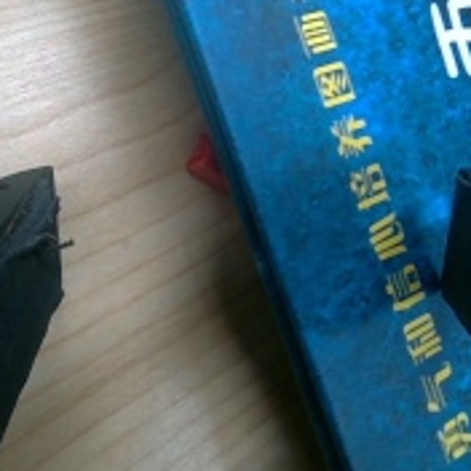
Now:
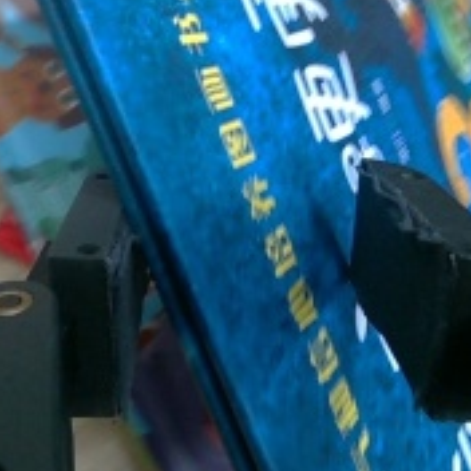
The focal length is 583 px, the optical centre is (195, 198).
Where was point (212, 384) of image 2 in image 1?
on the gripper
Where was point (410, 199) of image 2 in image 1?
on the gripper
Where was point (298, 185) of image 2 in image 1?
moved
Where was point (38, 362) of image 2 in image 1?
on the gripper
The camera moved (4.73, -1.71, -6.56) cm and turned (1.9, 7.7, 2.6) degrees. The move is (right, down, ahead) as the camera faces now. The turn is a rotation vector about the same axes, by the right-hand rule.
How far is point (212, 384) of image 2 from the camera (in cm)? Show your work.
Same point in image 1: it moves with the camera, so can't triangulate
Estimated depth ≈ 8.4 cm
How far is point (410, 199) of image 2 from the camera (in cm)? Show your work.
Same point in image 1: it moves with the camera, so can't triangulate
Estimated depth ≈ 9.1 cm
